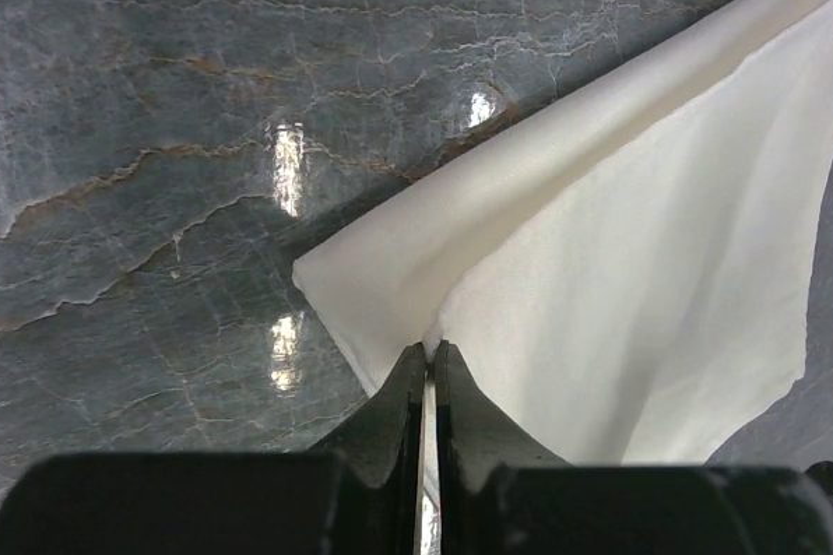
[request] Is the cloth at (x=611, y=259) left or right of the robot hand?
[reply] right
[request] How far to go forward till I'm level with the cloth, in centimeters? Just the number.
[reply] 6
